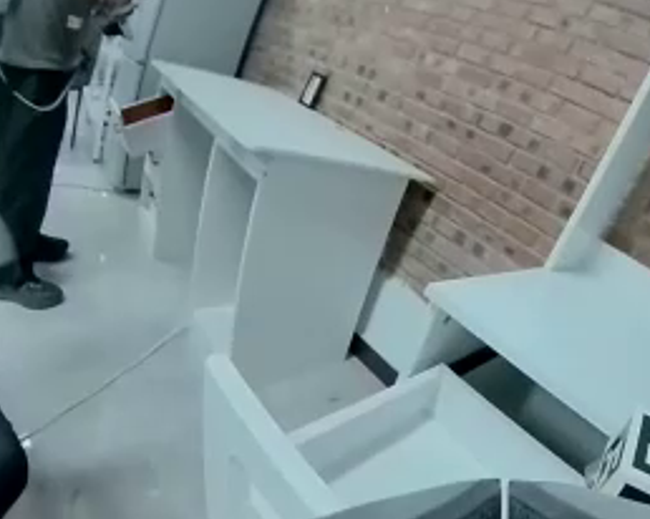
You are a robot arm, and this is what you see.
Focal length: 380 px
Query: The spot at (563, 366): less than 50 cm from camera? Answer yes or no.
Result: yes
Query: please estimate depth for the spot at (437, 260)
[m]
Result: 1.227 m
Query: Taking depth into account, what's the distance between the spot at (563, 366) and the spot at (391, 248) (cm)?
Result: 106.4 cm
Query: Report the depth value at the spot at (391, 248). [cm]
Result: 138.9 cm
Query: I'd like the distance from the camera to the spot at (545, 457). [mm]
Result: 370 mm
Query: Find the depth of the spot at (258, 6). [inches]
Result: 80.6 in
